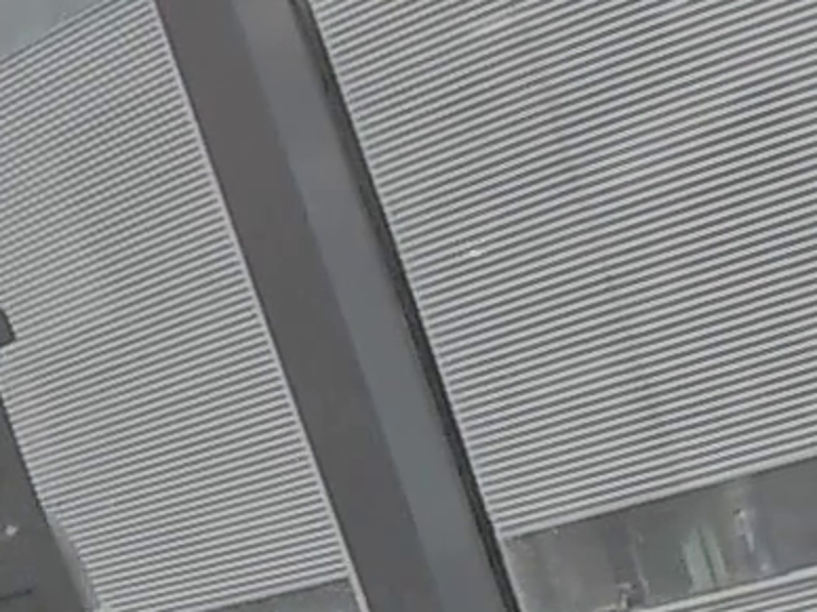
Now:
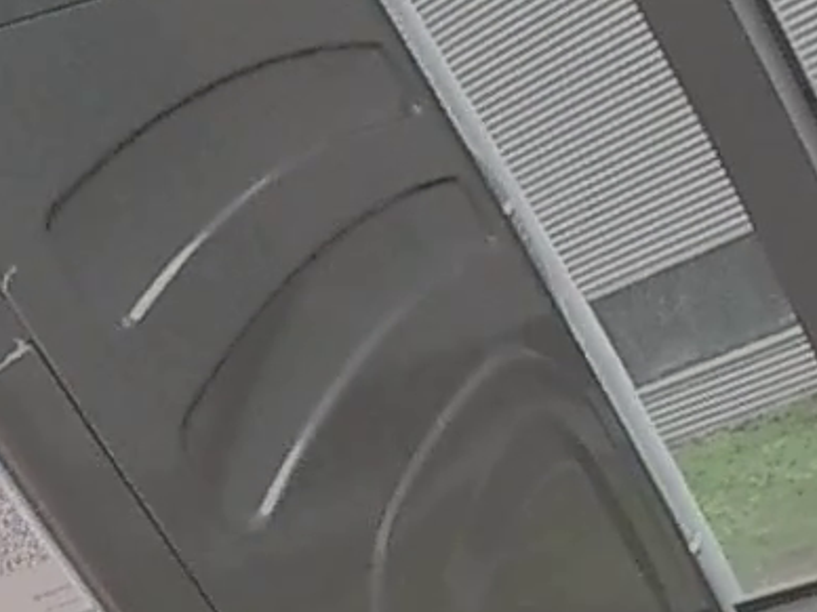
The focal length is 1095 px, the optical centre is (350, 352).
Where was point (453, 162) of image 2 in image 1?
[38, 577]
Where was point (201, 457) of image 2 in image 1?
out of view
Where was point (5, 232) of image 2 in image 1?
out of view
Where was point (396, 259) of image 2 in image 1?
out of view
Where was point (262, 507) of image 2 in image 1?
out of view
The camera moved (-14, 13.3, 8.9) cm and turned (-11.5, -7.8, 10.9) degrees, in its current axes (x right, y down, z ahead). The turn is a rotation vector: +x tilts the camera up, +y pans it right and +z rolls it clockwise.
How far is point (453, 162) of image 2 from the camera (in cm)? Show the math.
Same point in image 1: (38, 577)
Lens distortion: too large to triangulate
Estimated depth ≈ 59.3 cm
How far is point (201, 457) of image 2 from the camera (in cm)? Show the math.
Same point in image 1: out of view, so can't triangulate
Estimated depth ≈ 36.5 cm
